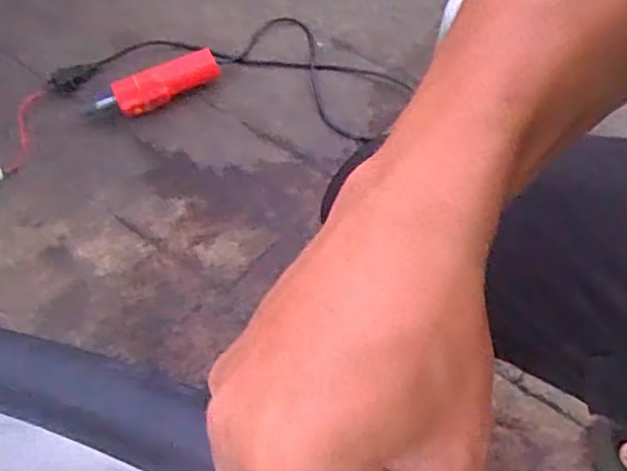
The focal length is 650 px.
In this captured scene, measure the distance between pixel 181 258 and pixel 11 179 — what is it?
232 mm

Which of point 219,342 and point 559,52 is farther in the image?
point 219,342

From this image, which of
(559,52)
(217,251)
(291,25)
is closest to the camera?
(559,52)

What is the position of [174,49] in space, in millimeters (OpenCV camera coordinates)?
(-187, -249, 867)

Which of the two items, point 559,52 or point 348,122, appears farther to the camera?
point 348,122

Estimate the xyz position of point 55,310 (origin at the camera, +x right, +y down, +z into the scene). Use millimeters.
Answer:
(-272, 79, 681)

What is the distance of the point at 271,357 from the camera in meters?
0.176

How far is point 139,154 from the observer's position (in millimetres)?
784

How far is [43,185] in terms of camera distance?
0.754 m

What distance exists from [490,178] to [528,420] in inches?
19.42

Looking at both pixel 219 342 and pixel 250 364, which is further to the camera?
pixel 219 342

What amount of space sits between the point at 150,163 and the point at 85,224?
0.108 meters

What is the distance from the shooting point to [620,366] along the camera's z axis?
0.345 meters

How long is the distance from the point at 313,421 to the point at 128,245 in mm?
591

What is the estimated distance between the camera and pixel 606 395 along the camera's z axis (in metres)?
0.350

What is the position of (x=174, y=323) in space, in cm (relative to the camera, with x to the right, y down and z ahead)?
(-14.3, 9.1, 66.8)

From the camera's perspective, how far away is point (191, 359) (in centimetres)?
64.4

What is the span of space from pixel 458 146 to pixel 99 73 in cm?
72.8

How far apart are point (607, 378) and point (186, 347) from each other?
0.419 metres

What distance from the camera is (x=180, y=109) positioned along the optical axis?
80.3 centimetres

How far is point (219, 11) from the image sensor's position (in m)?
0.904

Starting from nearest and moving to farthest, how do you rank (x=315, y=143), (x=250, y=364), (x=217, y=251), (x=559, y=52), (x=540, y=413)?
(x=250, y=364) < (x=559, y=52) < (x=540, y=413) < (x=217, y=251) < (x=315, y=143)

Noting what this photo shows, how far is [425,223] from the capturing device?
0.179 metres
